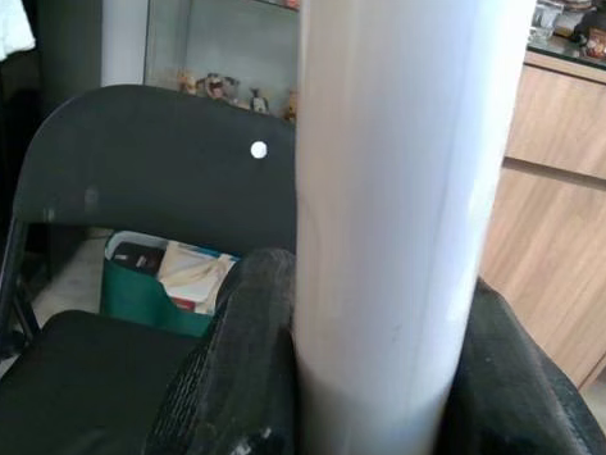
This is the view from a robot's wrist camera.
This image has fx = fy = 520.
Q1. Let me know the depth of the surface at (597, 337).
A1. 106 cm.

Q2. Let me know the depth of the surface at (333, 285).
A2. 6 cm.

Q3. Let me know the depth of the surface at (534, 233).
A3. 95 cm.

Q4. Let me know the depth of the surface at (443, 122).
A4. 6 cm.

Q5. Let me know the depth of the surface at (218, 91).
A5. 129 cm.

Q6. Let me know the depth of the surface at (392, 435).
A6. 6 cm.

